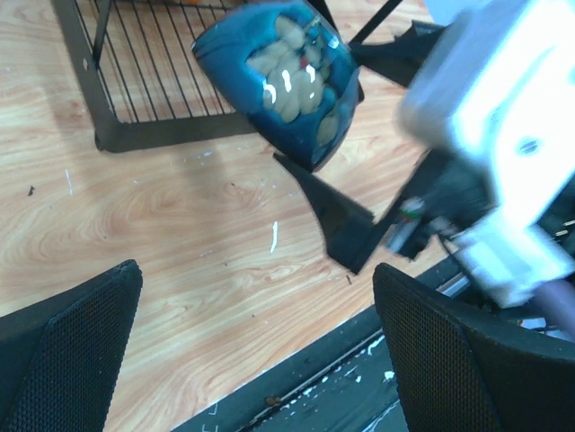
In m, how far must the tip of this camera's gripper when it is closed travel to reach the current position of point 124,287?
0.048

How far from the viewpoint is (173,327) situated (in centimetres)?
31.2

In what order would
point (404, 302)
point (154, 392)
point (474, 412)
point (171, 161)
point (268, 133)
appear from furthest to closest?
point (171, 161) → point (154, 392) → point (268, 133) → point (404, 302) → point (474, 412)

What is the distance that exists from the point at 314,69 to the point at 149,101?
20.6 centimetres

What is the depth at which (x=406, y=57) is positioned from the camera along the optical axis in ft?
0.664

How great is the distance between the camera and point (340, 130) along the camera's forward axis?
0.244m

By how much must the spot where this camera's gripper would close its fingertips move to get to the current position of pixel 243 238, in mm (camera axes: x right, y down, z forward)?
(-31, 2, 226)

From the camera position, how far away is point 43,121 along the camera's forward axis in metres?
0.304

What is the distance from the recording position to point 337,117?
0.778 feet

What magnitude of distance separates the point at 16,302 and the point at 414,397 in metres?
0.268

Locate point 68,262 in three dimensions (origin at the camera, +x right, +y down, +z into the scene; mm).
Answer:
(-167, 35, 282)

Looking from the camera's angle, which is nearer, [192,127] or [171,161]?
[192,127]

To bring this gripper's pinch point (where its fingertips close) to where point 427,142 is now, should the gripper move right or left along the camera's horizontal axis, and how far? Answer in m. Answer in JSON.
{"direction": "right", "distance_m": 0.051}

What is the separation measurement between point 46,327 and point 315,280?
1.116 ft

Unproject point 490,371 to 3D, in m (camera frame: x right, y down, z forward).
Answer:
(0.040, 0.030, 0.078)

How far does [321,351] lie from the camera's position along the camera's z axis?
38.8cm

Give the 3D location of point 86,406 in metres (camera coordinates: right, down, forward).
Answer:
(-0.055, 0.052, 0.100)

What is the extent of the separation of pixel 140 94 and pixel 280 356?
0.280 meters

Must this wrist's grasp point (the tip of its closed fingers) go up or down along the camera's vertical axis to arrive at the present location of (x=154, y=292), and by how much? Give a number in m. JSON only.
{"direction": "down", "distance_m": 0.043}

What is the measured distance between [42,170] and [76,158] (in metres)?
0.028

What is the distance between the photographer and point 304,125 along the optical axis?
8.87 inches

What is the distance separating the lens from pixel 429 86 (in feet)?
0.359

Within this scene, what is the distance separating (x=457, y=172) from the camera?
10.4cm

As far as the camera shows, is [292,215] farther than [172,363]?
Yes

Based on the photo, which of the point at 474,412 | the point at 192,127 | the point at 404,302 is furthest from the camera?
the point at 192,127

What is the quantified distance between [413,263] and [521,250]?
16.83 inches

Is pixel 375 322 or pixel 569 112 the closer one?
pixel 569 112
